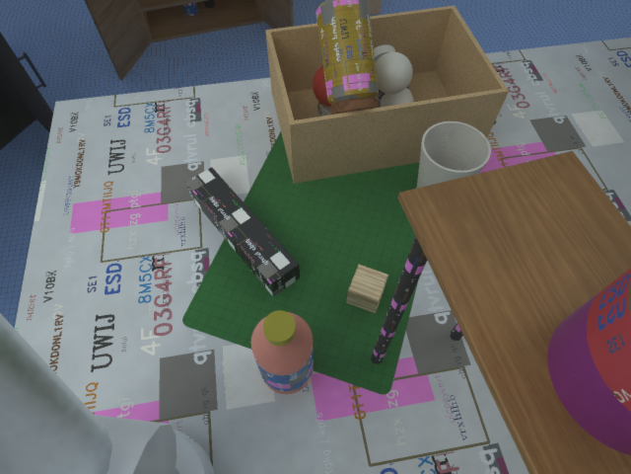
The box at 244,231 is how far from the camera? 0.588 metres.
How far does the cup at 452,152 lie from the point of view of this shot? 0.636 metres.
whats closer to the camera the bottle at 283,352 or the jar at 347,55 The bottle.
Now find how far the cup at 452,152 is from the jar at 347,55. 0.198 metres.
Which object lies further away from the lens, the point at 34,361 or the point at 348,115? The point at 348,115.
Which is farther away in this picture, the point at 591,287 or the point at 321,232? The point at 321,232.
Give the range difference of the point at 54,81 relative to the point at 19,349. 1.985 metres.
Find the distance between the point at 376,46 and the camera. 0.737 metres.
